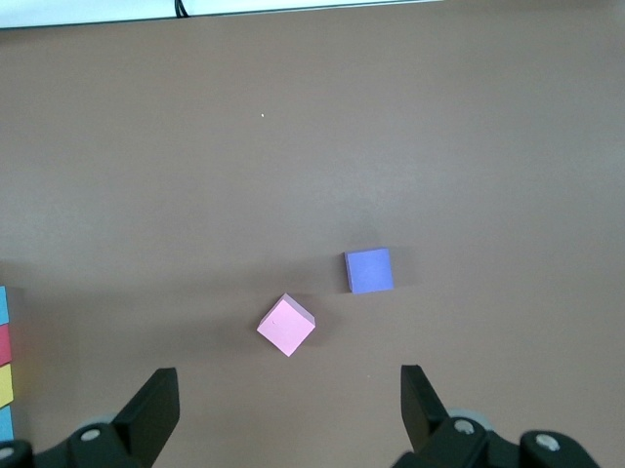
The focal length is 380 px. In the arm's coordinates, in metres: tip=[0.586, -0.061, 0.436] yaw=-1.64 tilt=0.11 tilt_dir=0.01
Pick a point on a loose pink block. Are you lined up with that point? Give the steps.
Loose pink block: pixel (287, 325)
Spot straight below the gripper: (308, 270)
Error right in the picture ≈ -0.030 m
Error up in the picture ≈ -0.073 m
Picture right, in the arm's axes = (cos(yaw), sin(yaw)) = (cos(-1.64), sin(-1.64)) = (-0.069, -0.998)
Picture up, in the arm's axes = (-sin(yaw), cos(yaw)) = (0.998, -0.069)
Move = error right · picture right + error up · picture up = -0.030 · (-0.069, -0.998) + (-0.073) · (0.998, -0.069) = (-0.071, 0.035) m
New position = tip + move = (0.586, -0.061) + (-0.071, 0.035) = (0.515, -0.026) m
Distance to move = √((-0.071)² + 0.035²) = 0.079 m
Lined up (within 0.02 m)? 0.079 ≥ 0.02, so no
